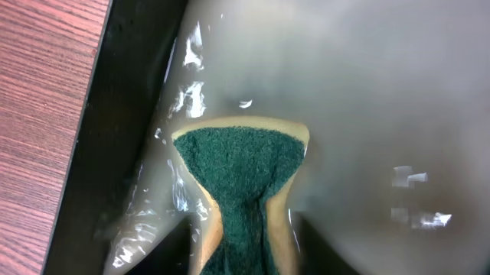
Question: Is my end effector aligned on the sponge inside 10 mm? Format: JSON
Answer: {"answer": false}

